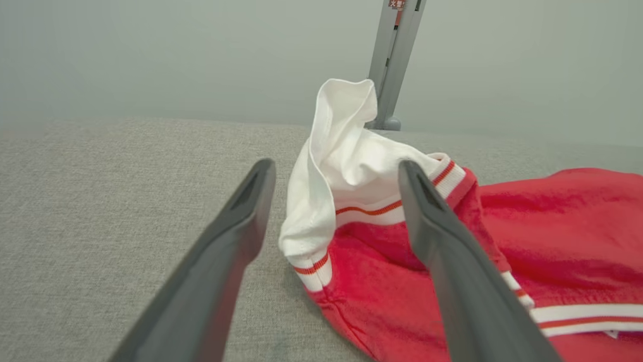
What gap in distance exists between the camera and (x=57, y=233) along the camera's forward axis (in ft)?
0.688

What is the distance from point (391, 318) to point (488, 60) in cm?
64.0

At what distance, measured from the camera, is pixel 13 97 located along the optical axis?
0.557 m

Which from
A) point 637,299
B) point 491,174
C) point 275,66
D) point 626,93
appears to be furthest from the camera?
point 626,93

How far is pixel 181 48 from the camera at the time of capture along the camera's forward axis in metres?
0.540

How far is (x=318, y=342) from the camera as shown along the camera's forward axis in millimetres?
175

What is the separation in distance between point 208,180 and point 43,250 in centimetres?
11.6

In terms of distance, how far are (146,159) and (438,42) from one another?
21.95 inches

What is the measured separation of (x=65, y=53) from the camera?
522mm

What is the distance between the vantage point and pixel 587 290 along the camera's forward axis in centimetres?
17.9

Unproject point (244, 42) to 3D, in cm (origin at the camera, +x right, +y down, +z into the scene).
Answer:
(-14.0, -25.4, 54.5)

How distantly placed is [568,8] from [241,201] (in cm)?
78.6

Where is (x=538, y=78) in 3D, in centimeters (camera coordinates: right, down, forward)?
(49.2, -23.1, 65.8)

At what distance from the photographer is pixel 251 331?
17.6 centimetres

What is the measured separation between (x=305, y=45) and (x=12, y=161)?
0.453 m

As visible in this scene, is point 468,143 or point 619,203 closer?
point 619,203

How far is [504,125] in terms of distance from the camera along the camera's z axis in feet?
2.409

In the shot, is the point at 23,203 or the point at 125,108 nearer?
the point at 23,203

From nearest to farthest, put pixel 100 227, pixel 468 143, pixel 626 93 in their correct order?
pixel 100 227 < pixel 468 143 < pixel 626 93

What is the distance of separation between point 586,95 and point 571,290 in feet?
2.518

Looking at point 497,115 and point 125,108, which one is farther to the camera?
point 497,115

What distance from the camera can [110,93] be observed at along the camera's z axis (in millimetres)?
578

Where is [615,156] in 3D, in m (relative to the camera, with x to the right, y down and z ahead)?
(0.413, -0.033, 0.409)
